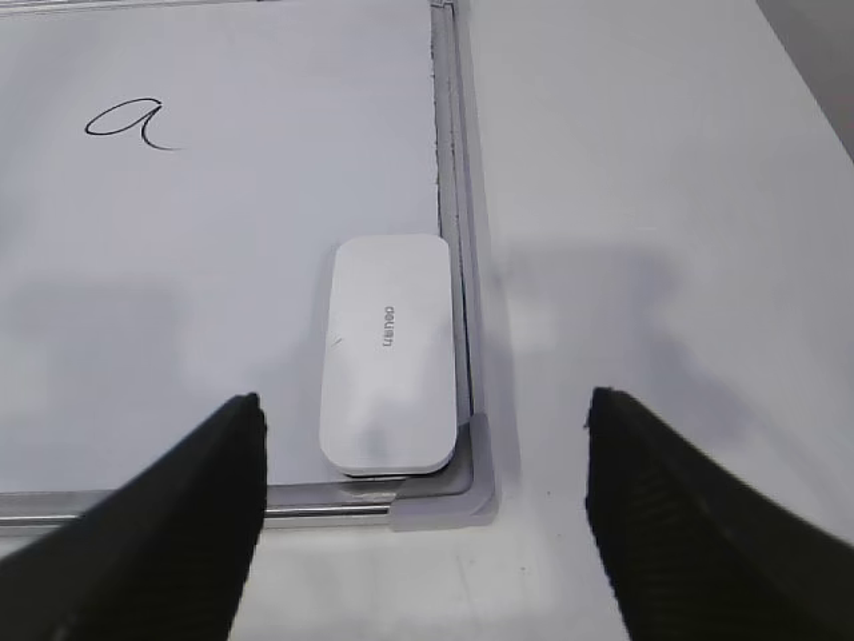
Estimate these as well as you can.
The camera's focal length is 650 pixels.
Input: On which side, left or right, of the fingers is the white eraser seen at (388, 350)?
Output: My answer: left.
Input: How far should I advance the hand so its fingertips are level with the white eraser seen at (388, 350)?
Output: Something like 0.173 metres.
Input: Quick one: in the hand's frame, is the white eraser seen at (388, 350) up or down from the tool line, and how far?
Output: Move the gripper 0.079 metres down.
